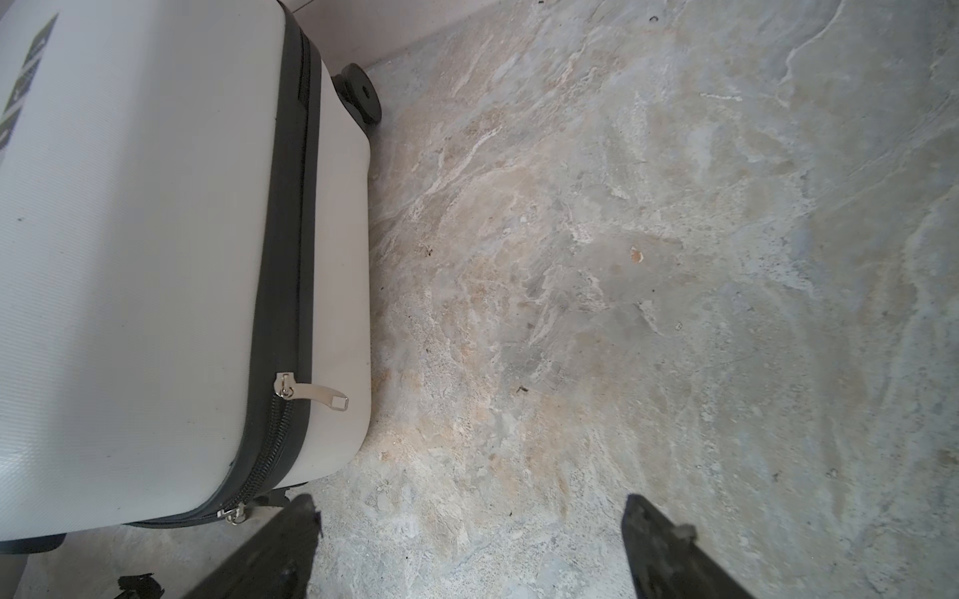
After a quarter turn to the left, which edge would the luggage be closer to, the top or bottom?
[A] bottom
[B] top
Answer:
[A] bottom
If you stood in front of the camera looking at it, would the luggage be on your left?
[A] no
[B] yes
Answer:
[A] no
